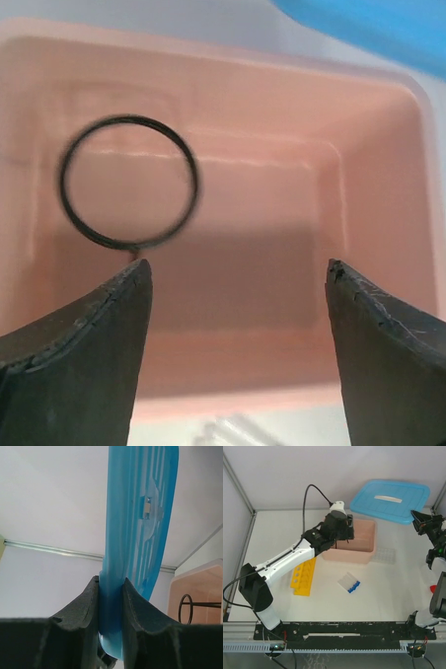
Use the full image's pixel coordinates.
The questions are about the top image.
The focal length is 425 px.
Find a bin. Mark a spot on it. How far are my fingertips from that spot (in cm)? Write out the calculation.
Where the fingertips would meet: at (238, 270), depth ~ 14.9 cm
Bin: at (375, 179), depth ~ 33.9 cm
Ahead = object depth - fingertip depth = 33.9 - 14.9 = 19.0 cm
Right of the fingertips ~ 10.8 cm
Down from the fingertips ~ -5.0 cm
Distance = sqrt(ahead**2 + right**2 + down**2) = sqrt(19.0**2 + 10.8**2 + (-5.0)**2) = 22.4 cm
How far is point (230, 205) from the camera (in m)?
0.39
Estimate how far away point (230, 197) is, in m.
0.40
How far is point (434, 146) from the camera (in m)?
0.29
